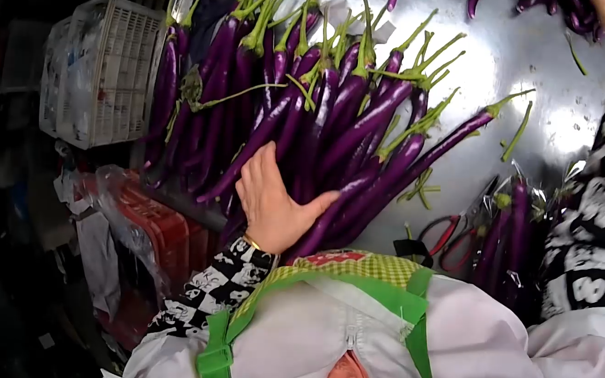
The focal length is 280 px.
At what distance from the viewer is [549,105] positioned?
1.110ft

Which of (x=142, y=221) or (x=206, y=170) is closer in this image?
(x=206, y=170)

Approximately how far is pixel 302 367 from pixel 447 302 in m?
0.137

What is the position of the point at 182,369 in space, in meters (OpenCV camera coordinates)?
(-0.096, 0.139, 0.171)

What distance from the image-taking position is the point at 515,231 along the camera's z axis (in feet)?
1.083

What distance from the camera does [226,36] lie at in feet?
1.318

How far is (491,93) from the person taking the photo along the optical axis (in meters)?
0.374

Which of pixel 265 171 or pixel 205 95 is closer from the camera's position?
pixel 265 171

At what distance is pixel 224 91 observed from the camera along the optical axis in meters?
0.426

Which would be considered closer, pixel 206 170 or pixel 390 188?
pixel 390 188

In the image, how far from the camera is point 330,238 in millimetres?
441

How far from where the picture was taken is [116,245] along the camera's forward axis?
0.857 m

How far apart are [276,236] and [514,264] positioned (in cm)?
35.9

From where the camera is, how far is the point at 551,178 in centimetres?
38.2

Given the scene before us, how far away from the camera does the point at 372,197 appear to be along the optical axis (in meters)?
0.410

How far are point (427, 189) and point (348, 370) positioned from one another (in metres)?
0.342

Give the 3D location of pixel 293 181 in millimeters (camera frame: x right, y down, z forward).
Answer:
(-12, -10, 403)

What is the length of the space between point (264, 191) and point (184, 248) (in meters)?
0.436

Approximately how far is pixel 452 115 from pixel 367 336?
14.67 inches

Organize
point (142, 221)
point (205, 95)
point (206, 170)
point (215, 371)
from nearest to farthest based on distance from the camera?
point (215, 371) → point (205, 95) → point (206, 170) → point (142, 221)

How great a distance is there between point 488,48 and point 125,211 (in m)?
0.844

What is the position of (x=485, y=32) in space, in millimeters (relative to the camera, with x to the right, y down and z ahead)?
(305, -262, 349)

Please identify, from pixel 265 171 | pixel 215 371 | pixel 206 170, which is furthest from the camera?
pixel 206 170
